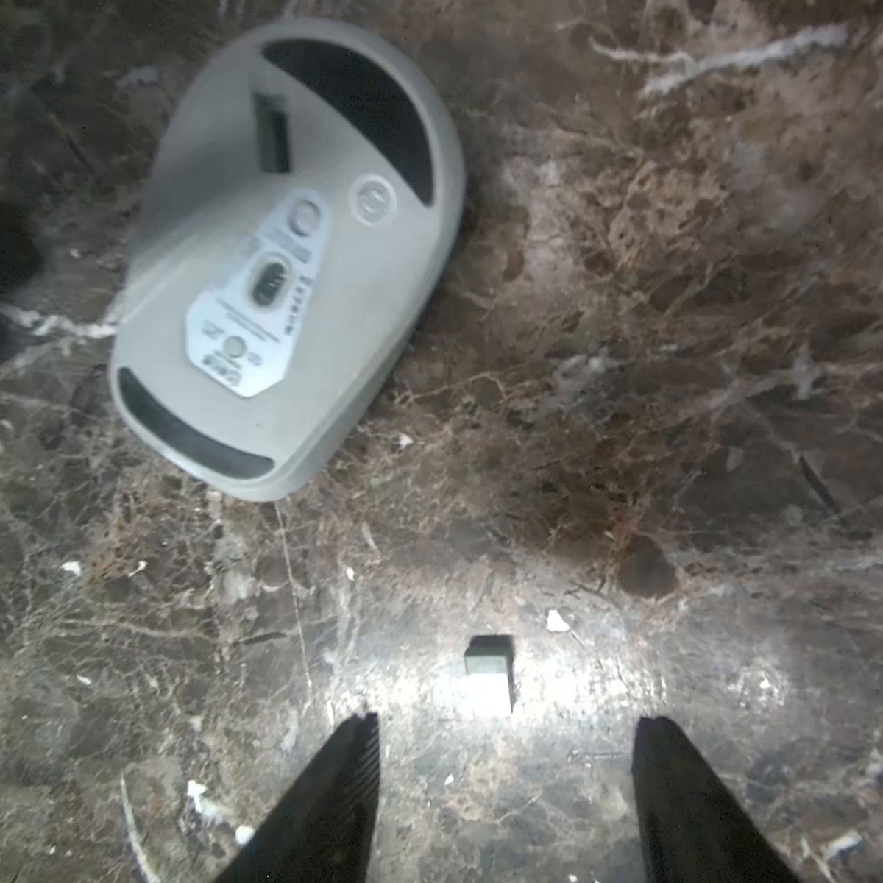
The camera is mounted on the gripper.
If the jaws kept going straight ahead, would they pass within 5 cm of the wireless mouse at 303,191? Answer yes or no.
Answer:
No.
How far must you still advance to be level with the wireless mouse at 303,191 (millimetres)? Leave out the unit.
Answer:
47
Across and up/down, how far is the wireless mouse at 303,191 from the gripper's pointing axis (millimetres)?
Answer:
40 to the left, 87 up
